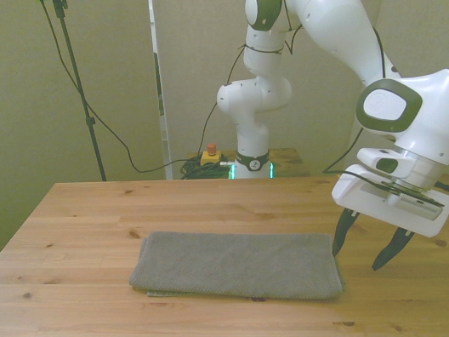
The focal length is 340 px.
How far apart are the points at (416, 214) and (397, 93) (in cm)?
20.9
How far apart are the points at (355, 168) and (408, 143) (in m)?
0.087
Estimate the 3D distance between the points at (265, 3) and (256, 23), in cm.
4.9
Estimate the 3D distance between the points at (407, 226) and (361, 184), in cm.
11.8
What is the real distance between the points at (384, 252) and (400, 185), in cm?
14.2
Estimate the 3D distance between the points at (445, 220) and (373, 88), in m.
0.259
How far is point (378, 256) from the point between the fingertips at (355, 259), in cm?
4.5
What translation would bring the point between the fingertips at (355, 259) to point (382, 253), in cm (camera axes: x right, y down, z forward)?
4.7, -1.2, -0.6
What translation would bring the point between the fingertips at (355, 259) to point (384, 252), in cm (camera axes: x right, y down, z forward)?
4.9, -1.5, -1.2
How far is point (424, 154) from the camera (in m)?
0.522
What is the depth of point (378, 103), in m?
0.560
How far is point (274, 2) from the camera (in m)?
0.735
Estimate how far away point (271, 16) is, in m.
0.757
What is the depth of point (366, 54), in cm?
67.8
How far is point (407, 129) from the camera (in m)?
0.540
